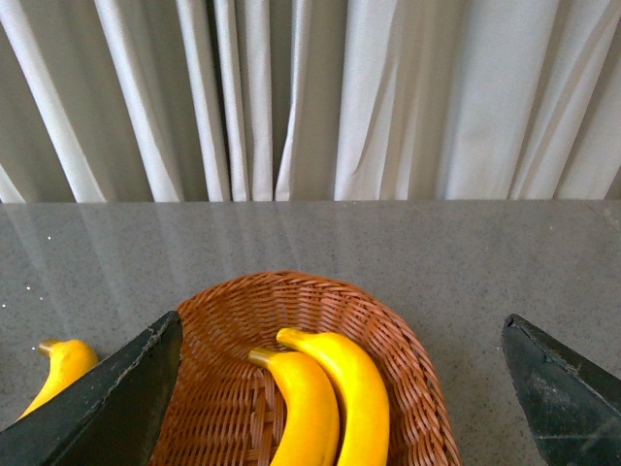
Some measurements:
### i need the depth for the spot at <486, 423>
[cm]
About 31 centimetres.

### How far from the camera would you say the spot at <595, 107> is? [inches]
About 21 inches.

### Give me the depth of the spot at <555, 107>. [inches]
About 20 inches.

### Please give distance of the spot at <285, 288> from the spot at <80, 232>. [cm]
About 38 centimetres.

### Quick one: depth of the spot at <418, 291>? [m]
About 0.45 metres.

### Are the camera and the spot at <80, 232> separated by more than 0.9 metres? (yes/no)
No.

